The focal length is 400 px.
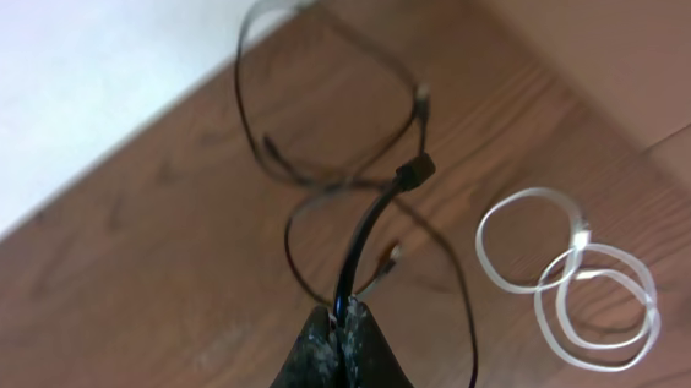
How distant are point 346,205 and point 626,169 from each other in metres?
0.305

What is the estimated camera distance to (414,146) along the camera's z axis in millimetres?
477

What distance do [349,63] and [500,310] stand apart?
1.129 ft

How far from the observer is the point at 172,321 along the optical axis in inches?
18.68

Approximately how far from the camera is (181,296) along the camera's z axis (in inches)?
18.87

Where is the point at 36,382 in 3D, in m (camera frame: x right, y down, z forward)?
(-0.394, 0.241, 0.483)

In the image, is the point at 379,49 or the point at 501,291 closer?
the point at 501,291

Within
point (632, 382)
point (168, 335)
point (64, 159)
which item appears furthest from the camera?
point (64, 159)

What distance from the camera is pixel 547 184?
444 mm

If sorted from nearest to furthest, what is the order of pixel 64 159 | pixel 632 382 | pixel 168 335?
pixel 632 382 < pixel 168 335 < pixel 64 159

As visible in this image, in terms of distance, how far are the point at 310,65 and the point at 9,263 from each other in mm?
498

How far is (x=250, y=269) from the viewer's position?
1.553 feet

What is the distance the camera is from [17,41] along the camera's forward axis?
1.167 ft

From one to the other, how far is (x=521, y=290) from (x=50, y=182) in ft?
1.971

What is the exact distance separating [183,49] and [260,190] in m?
0.197

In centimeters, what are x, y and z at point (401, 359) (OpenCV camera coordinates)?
(5.9, 17.8, 42.6)

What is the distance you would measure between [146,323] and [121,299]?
4.8 cm

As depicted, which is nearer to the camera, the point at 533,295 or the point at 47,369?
the point at 533,295

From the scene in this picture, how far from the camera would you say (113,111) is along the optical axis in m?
0.490

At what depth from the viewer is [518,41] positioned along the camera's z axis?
1.595ft

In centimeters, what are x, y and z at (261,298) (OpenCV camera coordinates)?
(-9.9, 12.3, 46.4)

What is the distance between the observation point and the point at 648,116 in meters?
0.404

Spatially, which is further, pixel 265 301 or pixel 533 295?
pixel 265 301
